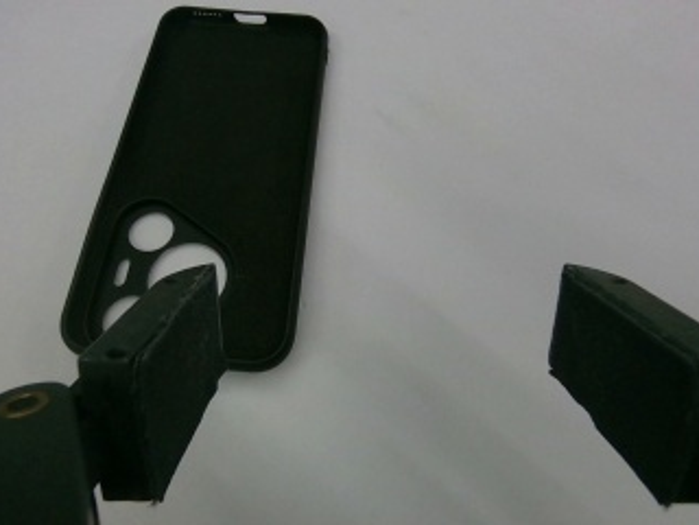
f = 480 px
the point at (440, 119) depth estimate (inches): 8.4
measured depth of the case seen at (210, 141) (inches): 7.8
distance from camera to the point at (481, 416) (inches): 6.4
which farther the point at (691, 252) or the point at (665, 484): point at (691, 252)
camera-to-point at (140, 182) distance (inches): 7.5
